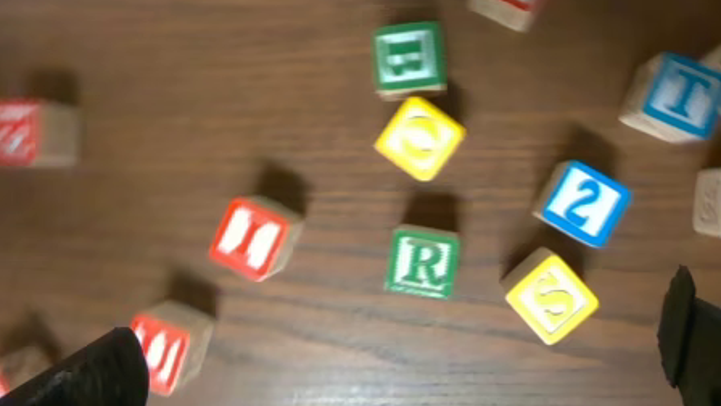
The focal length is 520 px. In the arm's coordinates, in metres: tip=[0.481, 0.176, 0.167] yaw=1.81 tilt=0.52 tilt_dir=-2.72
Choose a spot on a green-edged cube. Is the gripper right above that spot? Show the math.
Green-edged cube: at (425, 247)
Going straight down, the gripper lands at: (424, 274)
Error right in the image ≈ 0.001 m
Error up in the image ≈ 0.012 m
Image right, in the arm's axes = (cos(yaw), sin(yaw)) = (cos(1.81), sin(1.81)) = (-0.237, 0.972)
Image up, in the arm's axes = (-sin(yaw), cos(yaw)) = (-0.972, -0.237)
Move = error right × image right + error up × image up = 0.001 × (-0.237, 0.972) + 0.012 × (-0.972, -0.237) = (-0.012, -0.002) m
Goal = tip + move = (0.481, 0.176) + (-0.012, -0.002) = (0.469, 0.174) m
Length of the move = √((-0.012)² + (-0.002)²) = 0.012 m
Lined up (within 0.02 m)? 0.012 < 0.02, so yes
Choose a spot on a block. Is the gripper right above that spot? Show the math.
Block: at (422, 134)
Going straight down, the gripper lands at: (424, 274)
Error right in the image ≈ 0.000 m
Error up in the image ≈ 0.064 m
Image right, in the arm's axes = (cos(yaw), sin(yaw)) = (cos(1.81), sin(1.81)) = (-0.237, 0.972)
Image up, in the arm's axes = (-sin(yaw), cos(yaw)) = (-0.972, -0.237)
Move = error right × image right + error up × image up = 0.000 × (-0.237, 0.972) + 0.064 × (-0.972, -0.237) = (-0.062, -0.015) m
Goal = tip + move = (0.481, 0.176) + (-0.062, -0.015) = (0.419, 0.161) m
Length of the move = √((-0.062)² + (-0.015)²) = 0.064 m
Lined up (within 0.02 m)? 0.064 ≥ 0.02, so no
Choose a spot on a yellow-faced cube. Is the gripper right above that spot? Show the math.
Yellow-faced cube: at (551, 298)
Going straight down, the gripper lands at: (424, 274)
Error right in the image ≈ 0.056 m
Error up in the image ≈ -0.010 m
Image right, in the arm's axes = (cos(yaw), sin(yaw)) = (cos(1.81), sin(1.81)) = (-0.237, 0.972)
Image up, in the arm's axes = (-sin(yaw), cos(yaw)) = (-0.972, -0.237)
Move = error right × image right + error up × image up = 0.056 × (-0.237, 0.972) + (-0.010) × (-0.972, -0.237) = (-0.004, 0.057) m
Goal = tip + move = (0.481, 0.176) + (-0.004, 0.057) = (0.477, 0.233) m
Length of the move = √((-0.004)² + 0.057²) = 0.057 m
Lined up (within 0.02 m)? 0.057 ≥ 0.02, so no
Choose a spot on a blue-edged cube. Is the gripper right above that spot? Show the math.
Blue-edged cube: at (583, 202)
Going straight down, the gripper lands at: (424, 274)
Error right in the image ≈ 0.071 m
Error up in the image ≈ 0.032 m
Image right, in the arm's axes = (cos(yaw), sin(yaw)) = (cos(1.81), sin(1.81)) = (-0.237, 0.972)
Image up, in the arm's axes = (-sin(yaw), cos(yaw)) = (-0.972, -0.237)
Move = error right × image right + error up × image up = 0.071 × (-0.237, 0.972) + 0.032 × (-0.972, -0.237) = (-0.048, 0.061) m
Goal = tip + move = (0.481, 0.176) + (-0.048, 0.061) = (0.433, 0.237) m
Length of the move = √((-0.048)² + 0.061²) = 0.078 m
Lined up (within 0.02 m)? 0.078 ≥ 0.02, so no
